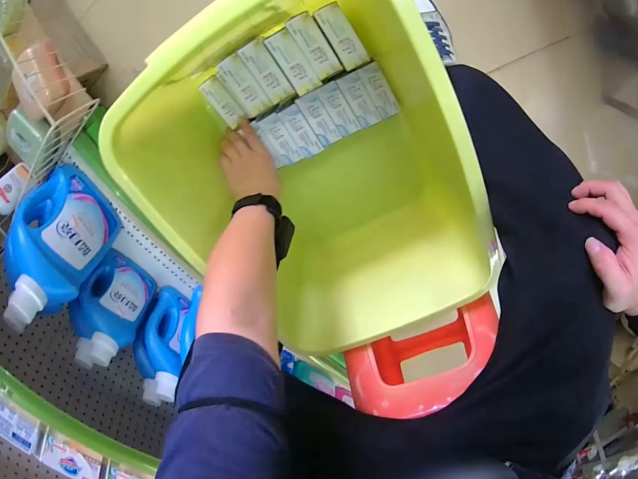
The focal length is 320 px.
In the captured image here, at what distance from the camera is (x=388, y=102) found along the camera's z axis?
466 mm

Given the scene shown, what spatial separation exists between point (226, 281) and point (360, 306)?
1.082 feet

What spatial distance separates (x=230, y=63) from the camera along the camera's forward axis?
1.221 ft

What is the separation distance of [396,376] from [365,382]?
1.001 ft

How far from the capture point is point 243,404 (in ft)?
0.649

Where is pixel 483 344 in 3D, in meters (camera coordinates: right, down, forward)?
(0.268, 0.175, 0.447)

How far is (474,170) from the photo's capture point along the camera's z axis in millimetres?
313

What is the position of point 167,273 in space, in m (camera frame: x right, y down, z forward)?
(-0.315, 0.072, 0.600)

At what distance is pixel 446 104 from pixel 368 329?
0.387 m

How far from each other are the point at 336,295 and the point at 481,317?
276 millimetres

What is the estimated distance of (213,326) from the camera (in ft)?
0.844

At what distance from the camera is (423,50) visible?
0.238 meters

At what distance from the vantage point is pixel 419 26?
223mm

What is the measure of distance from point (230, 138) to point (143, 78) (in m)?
0.252

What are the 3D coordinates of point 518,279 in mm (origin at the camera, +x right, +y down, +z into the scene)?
(210, 44, 284)

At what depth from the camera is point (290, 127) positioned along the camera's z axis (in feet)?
1.625

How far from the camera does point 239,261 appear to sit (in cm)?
31.9
